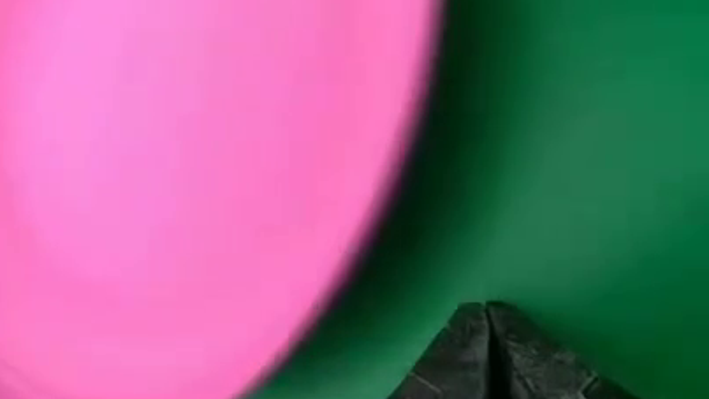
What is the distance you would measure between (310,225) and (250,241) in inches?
0.71

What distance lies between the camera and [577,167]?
0.107 metres

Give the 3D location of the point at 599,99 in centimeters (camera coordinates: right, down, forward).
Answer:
(4.7, -2.0, 10.6)

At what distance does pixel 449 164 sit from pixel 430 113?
0.041 feet

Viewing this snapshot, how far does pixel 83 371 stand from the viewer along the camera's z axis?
0.527 feet

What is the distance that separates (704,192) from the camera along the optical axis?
9.4 cm

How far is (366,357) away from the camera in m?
0.127

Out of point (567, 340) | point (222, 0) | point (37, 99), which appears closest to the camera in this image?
point (567, 340)

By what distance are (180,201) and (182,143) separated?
1.5cm

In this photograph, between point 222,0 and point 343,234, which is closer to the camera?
point 343,234

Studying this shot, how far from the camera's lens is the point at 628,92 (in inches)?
4.07

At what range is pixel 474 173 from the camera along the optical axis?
0.118 meters

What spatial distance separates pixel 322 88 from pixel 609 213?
0.068m

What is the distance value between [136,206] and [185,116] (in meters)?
0.028

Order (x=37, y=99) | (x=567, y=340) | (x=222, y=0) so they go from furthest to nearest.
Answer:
(x=37, y=99), (x=222, y=0), (x=567, y=340)

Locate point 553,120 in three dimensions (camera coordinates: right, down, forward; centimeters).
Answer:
(4.0, -1.6, 11.0)

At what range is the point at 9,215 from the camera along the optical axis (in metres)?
0.190

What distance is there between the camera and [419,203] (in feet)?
0.406

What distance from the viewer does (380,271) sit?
0.127 metres

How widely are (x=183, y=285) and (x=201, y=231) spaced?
0.015 meters

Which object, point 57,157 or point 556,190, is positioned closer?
point 556,190

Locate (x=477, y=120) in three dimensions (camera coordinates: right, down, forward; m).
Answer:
(0.026, -0.017, 0.119)
